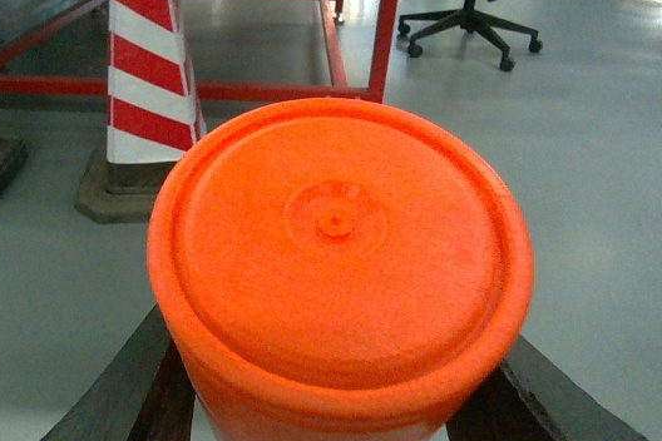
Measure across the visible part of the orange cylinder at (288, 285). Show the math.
Real span ≈ 4.7 cm
Edges: (151, 285), (533, 285)
Apparent span = 533 − 151 = 382 px
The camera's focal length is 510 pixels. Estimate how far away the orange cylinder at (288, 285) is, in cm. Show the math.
Distance from the camera = focal length × real span ÷ apparent span = 510 × 4.7 ÷ 382 = 6.3 cm
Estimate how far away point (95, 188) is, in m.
1.151
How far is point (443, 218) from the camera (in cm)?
6.5
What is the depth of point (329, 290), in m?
0.062
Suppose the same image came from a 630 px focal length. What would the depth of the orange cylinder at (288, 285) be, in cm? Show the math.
Distance from the camera = focal length × real span ÷ apparent span = 630 × 4.7 ÷ 382 = 7.8 cm
